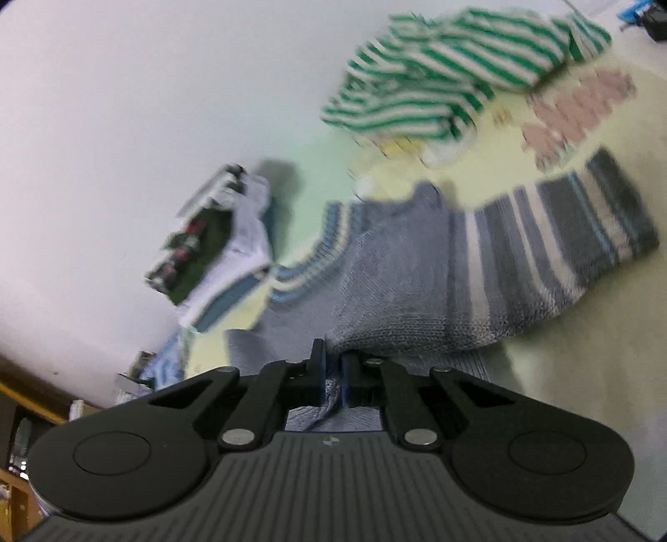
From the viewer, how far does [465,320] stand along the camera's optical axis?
5.63 inches

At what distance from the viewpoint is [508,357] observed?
145 mm

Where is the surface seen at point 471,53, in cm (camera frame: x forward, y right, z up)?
(20.6, 12.2, 19.6)

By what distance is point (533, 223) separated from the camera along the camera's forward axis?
0.15 metres

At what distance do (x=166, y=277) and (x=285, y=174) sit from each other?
295 mm

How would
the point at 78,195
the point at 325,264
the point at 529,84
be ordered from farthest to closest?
the point at 78,195
the point at 325,264
the point at 529,84

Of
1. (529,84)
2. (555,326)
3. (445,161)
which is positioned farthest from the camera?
(445,161)

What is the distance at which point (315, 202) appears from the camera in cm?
42.5

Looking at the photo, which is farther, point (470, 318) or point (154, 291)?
point (154, 291)

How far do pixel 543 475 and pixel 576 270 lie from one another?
0.13 m

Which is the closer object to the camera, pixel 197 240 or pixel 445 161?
pixel 445 161

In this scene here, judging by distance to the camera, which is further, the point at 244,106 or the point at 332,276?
the point at 244,106

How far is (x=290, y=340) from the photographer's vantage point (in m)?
0.30

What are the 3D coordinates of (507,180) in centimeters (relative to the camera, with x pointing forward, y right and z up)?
(19.5, 12.7, 6.8)

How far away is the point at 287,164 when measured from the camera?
56.3 centimetres

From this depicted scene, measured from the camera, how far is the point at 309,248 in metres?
0.38

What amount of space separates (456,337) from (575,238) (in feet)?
0.29

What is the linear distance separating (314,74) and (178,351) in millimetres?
692

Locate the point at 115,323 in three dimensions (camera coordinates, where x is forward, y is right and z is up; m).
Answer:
(0.869, -0.763, -0.178)

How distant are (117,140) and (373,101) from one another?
19.36 inches

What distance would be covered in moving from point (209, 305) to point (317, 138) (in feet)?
1.14

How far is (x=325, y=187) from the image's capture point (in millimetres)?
425

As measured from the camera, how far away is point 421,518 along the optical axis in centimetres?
3.4
